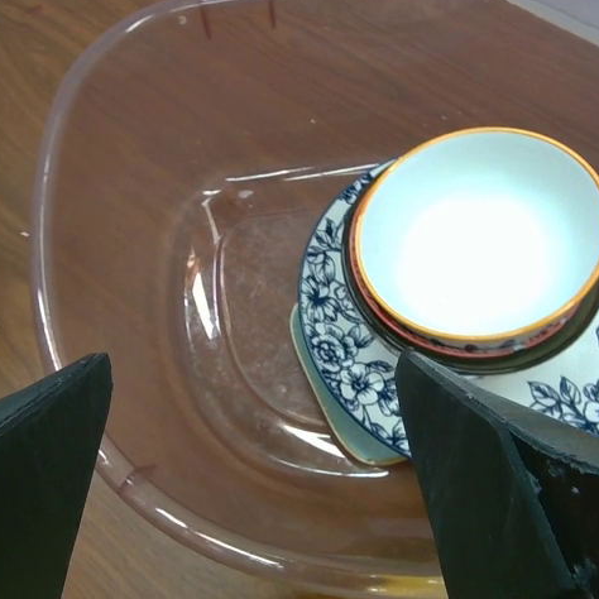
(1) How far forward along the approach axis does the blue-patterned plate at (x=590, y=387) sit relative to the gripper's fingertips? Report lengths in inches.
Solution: About 2.4 inches.
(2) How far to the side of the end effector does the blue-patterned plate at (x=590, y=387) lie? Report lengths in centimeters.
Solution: Right: 19.1 centimeters.
